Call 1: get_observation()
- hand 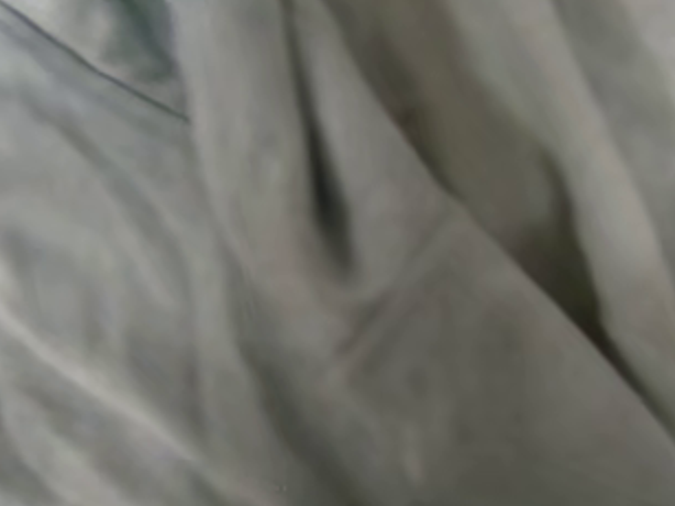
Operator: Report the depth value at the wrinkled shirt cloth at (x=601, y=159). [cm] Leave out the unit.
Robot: 11.3
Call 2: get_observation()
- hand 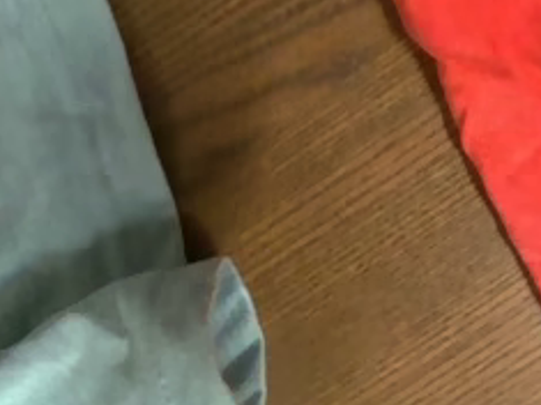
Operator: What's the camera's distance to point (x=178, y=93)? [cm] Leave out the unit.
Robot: 19.2
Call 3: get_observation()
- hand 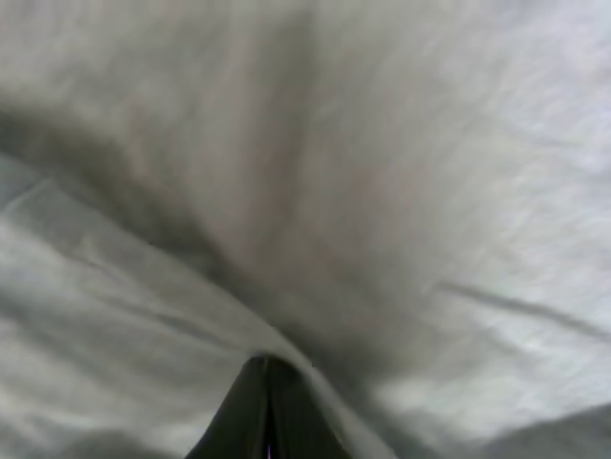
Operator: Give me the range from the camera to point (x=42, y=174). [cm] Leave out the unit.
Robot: 10.3
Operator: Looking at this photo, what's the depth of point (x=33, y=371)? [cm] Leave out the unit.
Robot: 10.3
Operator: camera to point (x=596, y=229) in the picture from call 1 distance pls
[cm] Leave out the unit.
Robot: 10.8
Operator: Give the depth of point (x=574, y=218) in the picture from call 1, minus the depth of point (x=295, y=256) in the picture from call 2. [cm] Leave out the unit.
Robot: -8.2
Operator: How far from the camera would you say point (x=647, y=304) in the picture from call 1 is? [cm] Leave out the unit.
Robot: 10.1
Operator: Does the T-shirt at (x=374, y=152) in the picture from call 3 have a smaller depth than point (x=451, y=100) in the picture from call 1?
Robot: Yes.
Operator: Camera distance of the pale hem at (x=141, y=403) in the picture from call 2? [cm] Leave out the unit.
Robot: 19.7
